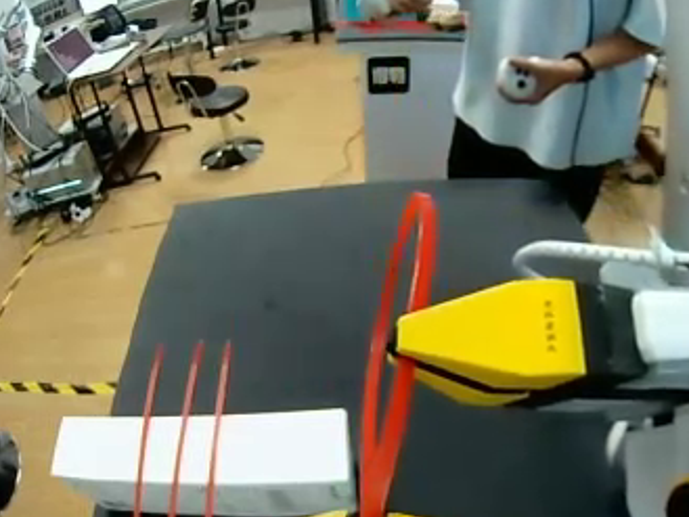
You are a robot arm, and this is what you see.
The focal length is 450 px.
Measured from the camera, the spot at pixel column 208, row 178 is 234 centimetres away.
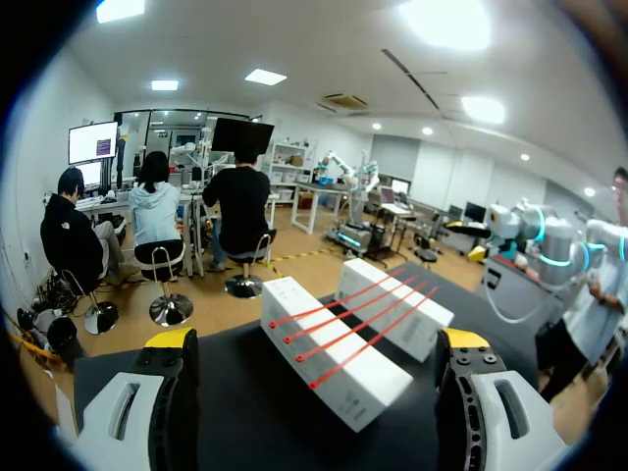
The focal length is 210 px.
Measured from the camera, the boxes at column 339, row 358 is 23 centimetres away.
